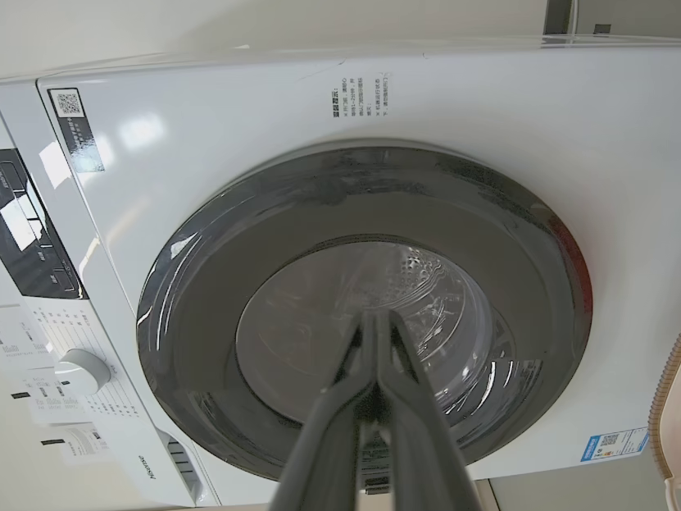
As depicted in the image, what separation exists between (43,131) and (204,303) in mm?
231

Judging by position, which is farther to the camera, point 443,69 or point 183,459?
point 183,459

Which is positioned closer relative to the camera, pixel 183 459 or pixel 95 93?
pixel 95 93

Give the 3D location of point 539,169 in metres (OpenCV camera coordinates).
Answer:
(0.199, -0.086, 0.392)

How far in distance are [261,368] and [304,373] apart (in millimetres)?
59

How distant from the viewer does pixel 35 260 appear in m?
0.50

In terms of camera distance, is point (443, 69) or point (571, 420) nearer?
point (443, 69)

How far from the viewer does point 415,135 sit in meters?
0.38

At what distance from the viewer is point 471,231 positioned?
15.41 inches

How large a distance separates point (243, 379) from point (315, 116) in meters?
0.33

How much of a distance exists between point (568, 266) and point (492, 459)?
1.122 ft

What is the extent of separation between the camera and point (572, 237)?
0.39 meters

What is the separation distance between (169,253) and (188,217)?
43 millimetres

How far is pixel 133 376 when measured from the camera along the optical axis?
552 mm

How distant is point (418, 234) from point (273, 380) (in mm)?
280

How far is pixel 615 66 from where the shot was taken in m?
0.36

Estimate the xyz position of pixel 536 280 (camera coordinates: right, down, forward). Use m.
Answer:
(0.208, 0.027, 0.409)

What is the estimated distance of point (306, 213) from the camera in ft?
1.27

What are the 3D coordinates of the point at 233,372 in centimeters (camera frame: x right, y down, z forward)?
(-13.1, 14.4, 49.3)

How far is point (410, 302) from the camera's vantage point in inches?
19.68

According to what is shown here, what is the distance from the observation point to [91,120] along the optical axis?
411mm
